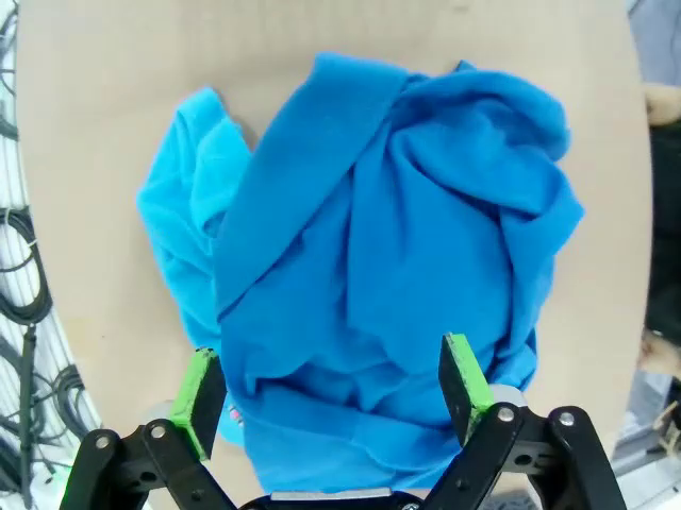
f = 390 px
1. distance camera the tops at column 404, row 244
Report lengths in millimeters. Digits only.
184
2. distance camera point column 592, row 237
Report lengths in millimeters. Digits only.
298
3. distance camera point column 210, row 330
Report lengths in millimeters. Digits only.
290
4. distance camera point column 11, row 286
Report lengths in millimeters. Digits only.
440
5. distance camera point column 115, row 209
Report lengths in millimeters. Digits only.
284
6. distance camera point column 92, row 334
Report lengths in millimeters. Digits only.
312
